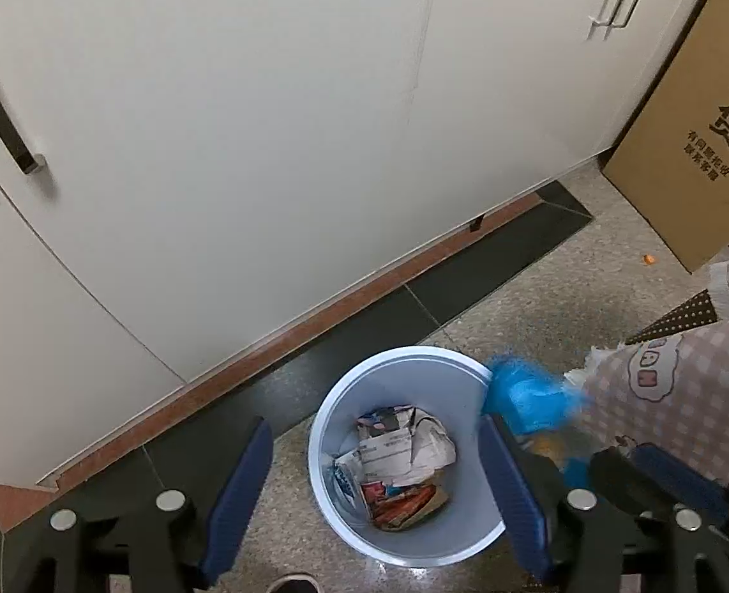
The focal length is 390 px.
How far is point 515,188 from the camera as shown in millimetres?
801

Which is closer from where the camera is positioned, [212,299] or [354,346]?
[212,299]

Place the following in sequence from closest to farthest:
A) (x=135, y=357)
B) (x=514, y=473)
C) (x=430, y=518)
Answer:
(x=514, y=473), (x=135, y=357), (x=430, y=518)

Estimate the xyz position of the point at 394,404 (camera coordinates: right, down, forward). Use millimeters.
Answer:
(47, 167, 594)

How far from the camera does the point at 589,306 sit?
2.630 ft

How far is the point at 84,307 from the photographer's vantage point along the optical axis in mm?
319

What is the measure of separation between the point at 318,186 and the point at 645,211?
106.7 centimetres

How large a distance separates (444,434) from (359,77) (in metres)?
0.511

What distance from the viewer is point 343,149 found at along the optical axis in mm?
397

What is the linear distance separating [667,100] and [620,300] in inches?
23.07

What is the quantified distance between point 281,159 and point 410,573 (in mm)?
638

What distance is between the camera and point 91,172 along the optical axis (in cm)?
22.8

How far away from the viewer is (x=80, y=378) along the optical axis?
0.386 meters

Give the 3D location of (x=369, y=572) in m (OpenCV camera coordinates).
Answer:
(0.005, 0.455, 0.533)

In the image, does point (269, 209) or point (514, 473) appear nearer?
point (514, 473)

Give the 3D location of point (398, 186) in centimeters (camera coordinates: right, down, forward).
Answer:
(4.6, -15.2, 52.4)

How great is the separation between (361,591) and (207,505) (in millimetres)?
627

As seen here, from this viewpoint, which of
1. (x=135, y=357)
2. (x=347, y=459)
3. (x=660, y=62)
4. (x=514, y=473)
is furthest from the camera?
(x=660, y=62)

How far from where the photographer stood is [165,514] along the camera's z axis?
0.063 m

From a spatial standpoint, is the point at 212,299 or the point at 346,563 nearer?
the point at 212,299

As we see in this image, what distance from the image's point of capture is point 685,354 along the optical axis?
0.239 meters

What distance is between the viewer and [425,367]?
0.465 metres

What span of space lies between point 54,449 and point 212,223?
1.542 feet
